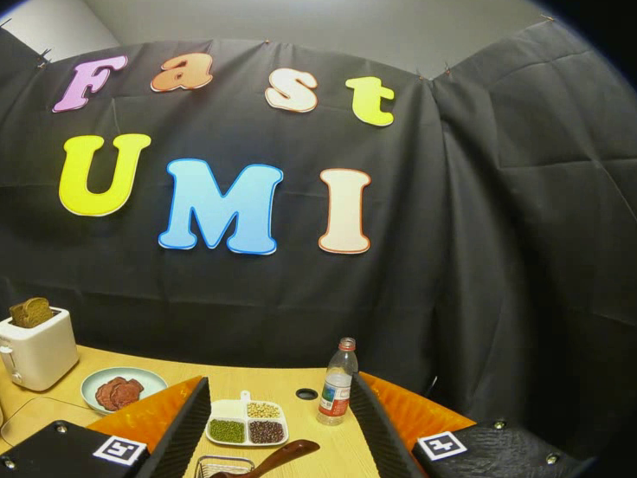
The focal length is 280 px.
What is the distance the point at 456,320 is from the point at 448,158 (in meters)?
0.610

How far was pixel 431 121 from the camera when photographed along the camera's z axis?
37.26 inches

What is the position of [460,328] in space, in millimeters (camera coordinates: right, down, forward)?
(411, 269, 676)

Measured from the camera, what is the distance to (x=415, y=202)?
2.983 feet

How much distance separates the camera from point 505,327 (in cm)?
58.9

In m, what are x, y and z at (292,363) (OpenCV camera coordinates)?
(-0.071, 0.449, 0.812)

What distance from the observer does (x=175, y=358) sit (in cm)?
71.8

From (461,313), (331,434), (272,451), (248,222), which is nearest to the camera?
(272,451)

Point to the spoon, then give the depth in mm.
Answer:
[259, 471], 194 mm

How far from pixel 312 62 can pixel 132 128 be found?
2.374 feet

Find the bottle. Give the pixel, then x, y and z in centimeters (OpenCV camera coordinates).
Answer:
[337, 384], at (4.3, 29.8, 44.9)

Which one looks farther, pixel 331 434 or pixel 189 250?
pixel 189 250

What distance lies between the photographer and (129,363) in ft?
1.815

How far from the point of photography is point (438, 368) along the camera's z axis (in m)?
0.734

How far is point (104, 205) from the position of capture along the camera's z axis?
0.673 m

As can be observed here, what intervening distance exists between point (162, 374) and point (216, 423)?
25.4 cm

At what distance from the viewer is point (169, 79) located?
0.738 m

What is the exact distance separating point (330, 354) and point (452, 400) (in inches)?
17.26

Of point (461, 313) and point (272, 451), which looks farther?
point (461, 313)
